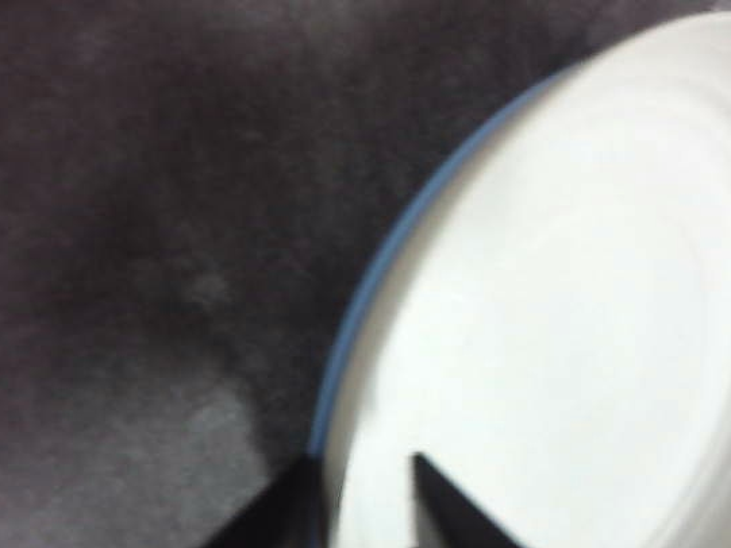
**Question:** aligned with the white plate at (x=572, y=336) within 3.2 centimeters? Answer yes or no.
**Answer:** No

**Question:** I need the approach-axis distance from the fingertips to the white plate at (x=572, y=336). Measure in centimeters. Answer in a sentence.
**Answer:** The forward offset of the white plate at (x=572, y=336) from the gripper's fingertips along the tool axis is 5.7 centimeters.

